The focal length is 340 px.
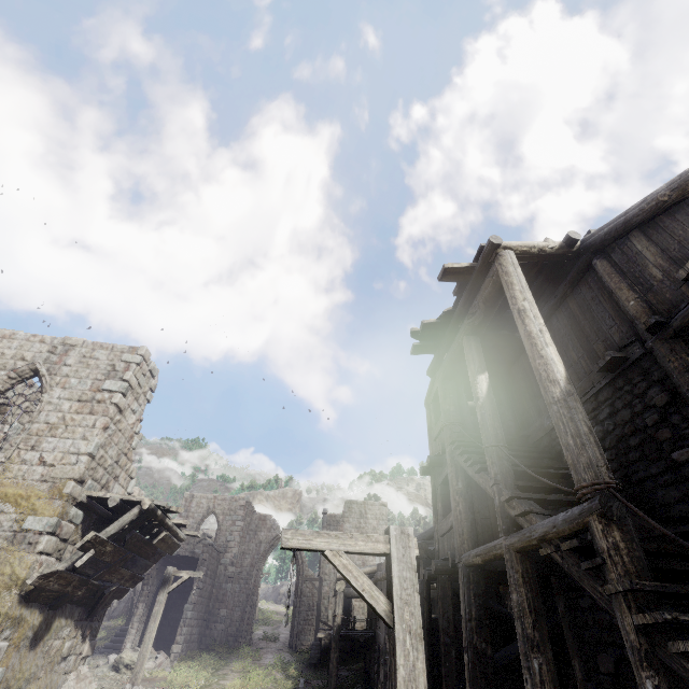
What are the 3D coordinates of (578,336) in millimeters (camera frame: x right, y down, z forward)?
(5366, -185, 7895)

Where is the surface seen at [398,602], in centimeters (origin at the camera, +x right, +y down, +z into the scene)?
(56, 267, 357)

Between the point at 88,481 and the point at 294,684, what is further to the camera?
the point at 294,684

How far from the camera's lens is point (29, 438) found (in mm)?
10148

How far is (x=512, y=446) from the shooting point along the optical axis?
875 centimetres

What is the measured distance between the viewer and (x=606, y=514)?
3.90 metres

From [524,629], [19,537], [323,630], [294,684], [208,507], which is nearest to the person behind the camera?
[524,629]

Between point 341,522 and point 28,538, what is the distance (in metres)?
27.1

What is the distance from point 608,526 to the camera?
3.89 meters

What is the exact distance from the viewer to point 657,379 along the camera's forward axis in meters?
5.88

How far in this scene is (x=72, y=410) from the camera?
1086 cm

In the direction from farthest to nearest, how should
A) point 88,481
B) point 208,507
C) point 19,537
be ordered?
point 208,507 > point 88,481 > point 19,537

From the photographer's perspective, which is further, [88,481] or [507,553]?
[88,481]

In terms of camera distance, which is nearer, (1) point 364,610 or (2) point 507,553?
(2) point 507,553

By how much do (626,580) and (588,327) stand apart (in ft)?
18.3

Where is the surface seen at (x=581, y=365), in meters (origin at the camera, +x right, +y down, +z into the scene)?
(5.31, 0.47, 7.71)

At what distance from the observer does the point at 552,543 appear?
4793mm

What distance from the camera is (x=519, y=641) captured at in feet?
16.9

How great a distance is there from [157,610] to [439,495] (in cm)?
1232

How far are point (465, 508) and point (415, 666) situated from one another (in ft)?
18.1

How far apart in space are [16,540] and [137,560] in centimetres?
417

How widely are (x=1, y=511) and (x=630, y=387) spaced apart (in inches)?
585

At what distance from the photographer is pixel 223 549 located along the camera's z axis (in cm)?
2941
